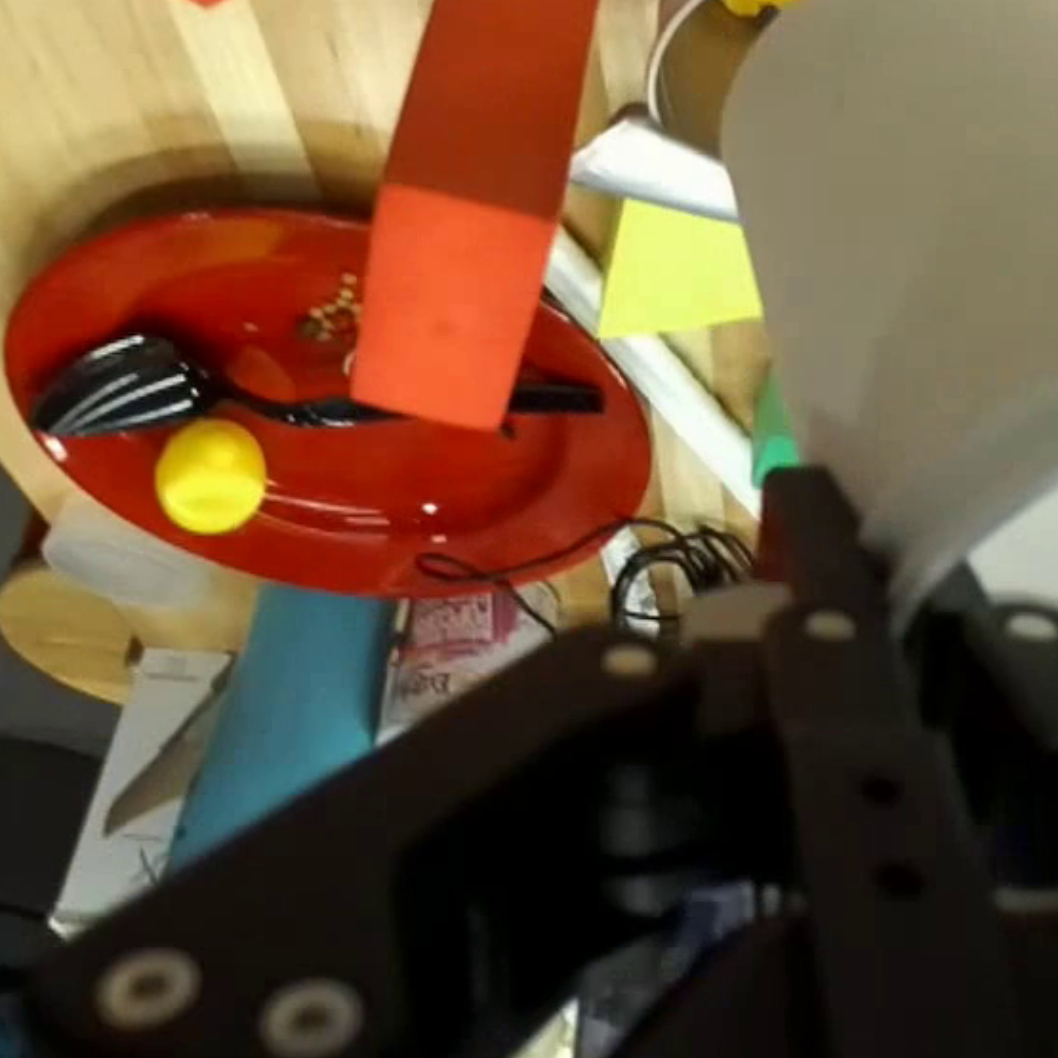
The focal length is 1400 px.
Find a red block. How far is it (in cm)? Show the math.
Pixel: (494, 92)
Endpoints: (409, 91), (574, 129)
Span in the image = √((574 - 409)² + (129 - 91)²) = 169 px
Real span ≈ 3.5 cm
Distance = focal length · real span / span in the image = 1400 · 3.5 / 169 = 29.0 cm
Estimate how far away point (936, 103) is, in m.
0.18
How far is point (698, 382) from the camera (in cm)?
53.7
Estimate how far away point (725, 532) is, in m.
0.62
